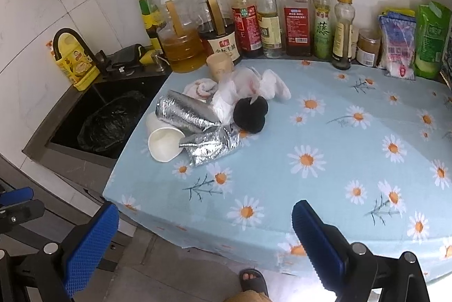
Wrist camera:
To place the paper cup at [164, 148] at the yellow detergent bottle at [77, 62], the robot would have to move it horizontally to the left in the image.
Vertical direction in the photo, the paper cup to the yellow detergent bottle: up.
the depth move for the paper cup to reach the yellow detergent bottle, relative to the camera, is farther
